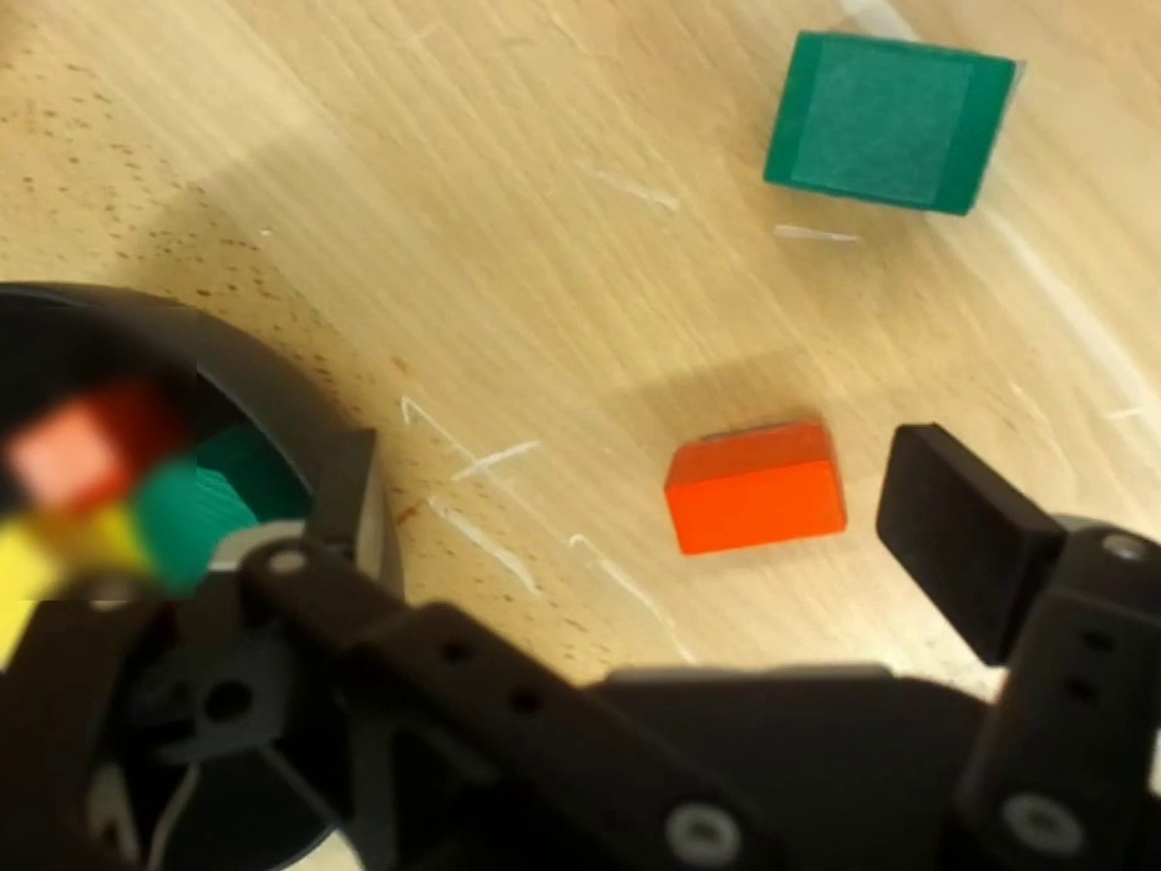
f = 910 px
If this photo is mirrored horizontally, which side of the red block at (x=82, y=455) will the green block at (x=891, y=112) be on, left or right? -> Left
Suppose the camera were aimed squarely at the red block at (x=82, y=455). Which way, left or right, should it pan to center the green block at (x=891, y=112)? -> Right
If a second camera were placed far out along the first camera's view direction, facing back at it, which object would it see as more distant, the red block at (x=82, y=455) or the green block at (x=891, y=112)? -> The green block
Using a depth slice that isolates whichever of the green block at (x=891, y=112) and the red block at (x=82, y=455) is nearer, would the slice exclude the red block at (x=82, y=455)? -> Yes
